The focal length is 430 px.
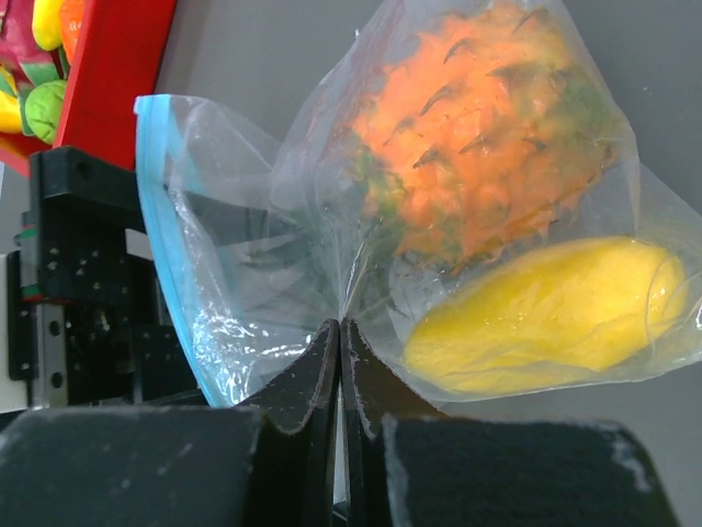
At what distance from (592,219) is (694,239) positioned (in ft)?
0.141

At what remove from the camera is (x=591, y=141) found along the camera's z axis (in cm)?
19.0

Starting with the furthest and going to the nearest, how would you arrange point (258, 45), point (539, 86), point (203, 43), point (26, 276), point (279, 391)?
point (203, 43) > point (258, 45) > point (539, 86) > point (26, 276) > point (279, 391)

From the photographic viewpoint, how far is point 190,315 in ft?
0.612

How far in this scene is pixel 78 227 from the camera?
0.590ft

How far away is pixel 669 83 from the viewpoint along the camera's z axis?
0.201 metres

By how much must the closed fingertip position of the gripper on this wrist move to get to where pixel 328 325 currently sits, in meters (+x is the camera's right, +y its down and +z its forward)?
(-0.003, -0.002, -0.017)

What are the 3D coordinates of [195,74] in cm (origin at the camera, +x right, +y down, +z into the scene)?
(-14.2, -17.7, 39.2)

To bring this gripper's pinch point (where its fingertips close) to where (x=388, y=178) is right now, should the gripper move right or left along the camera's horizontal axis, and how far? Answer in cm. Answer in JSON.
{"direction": "right", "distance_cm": 2.0}

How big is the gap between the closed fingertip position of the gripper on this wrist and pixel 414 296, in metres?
0.065

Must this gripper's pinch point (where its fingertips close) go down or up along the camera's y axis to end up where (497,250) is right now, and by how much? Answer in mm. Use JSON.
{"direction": "up", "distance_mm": 28}

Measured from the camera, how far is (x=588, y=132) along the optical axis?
0.621 ft

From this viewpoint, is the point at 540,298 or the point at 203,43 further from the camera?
the point at 203,43

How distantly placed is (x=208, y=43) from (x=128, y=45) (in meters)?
0.072

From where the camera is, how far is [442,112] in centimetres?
18.2

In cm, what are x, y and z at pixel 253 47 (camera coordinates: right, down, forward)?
(-8.0, -18.1, 35.3)

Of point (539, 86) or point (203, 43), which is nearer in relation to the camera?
point (539, 86)

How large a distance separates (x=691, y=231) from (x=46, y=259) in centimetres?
27.2

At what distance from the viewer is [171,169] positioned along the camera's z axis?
0.655 feet

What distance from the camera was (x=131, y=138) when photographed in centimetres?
42.0

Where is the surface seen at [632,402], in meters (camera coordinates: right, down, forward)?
(0.135, 0.065, 0.203)

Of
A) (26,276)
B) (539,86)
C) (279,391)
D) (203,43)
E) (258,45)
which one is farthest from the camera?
(203,43)

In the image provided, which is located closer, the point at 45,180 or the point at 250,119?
the point at 45,180

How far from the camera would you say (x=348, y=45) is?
0.990 feet

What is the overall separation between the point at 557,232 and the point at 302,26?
0.818 ft

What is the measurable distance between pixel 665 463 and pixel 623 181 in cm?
13.1

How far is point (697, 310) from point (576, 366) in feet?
0.179
